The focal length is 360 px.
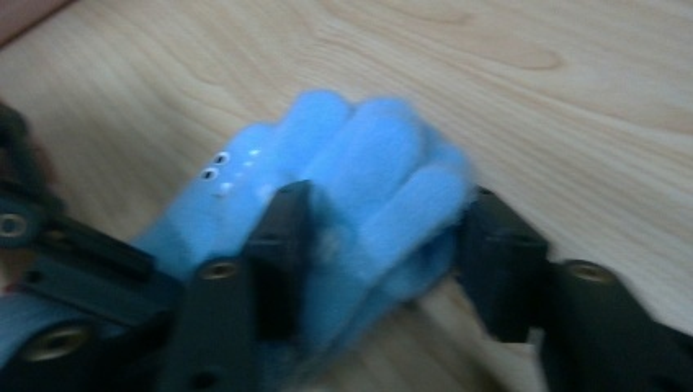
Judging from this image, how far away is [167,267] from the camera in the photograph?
0.090 metres

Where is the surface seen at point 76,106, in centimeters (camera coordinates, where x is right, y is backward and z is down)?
(-13.0, -16.9, -4.3)

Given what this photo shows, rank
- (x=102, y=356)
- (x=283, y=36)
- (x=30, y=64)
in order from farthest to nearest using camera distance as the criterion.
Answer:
(x=30, y=64) > (x=283, y=36) > (x=102, y=356)

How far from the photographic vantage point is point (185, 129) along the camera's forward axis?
5.94 inches

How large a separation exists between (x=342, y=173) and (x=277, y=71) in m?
0.091

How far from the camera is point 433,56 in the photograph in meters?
0.146

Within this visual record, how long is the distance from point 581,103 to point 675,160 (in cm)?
3.3

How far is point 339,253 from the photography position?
0.266 ft

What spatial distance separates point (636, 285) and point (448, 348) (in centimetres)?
5.4

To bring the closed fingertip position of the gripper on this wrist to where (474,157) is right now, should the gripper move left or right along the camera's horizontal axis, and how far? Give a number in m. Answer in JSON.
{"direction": "right", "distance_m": 0.035}

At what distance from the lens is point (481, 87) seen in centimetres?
13.5

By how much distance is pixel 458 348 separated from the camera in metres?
0.097

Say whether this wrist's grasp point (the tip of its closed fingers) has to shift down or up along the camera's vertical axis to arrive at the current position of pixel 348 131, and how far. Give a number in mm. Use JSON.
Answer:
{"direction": "up", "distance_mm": 23}

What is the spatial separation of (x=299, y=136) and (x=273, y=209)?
0.028m

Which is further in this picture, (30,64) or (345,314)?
(30,64)

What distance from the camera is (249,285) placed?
63mm

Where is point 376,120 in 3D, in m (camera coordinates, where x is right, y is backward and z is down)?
(0.007, -0.085, -0.018)

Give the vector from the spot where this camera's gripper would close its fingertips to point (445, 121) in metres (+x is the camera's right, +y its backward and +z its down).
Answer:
(0.028, -0.018, -0.034)

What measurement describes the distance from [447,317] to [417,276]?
2.6cm

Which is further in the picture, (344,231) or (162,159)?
(162,159)

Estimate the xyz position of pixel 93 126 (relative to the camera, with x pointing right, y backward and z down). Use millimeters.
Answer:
(-115, -161, -32)

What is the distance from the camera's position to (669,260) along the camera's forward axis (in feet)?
0.321

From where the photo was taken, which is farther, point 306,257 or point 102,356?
point 306,257

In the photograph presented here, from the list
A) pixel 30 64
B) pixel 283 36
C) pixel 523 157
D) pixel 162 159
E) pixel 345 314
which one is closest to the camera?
pixel 345 314

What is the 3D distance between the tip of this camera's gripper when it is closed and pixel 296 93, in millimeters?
68

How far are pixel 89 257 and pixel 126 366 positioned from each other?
0.096ft

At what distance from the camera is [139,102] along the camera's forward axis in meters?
0.163
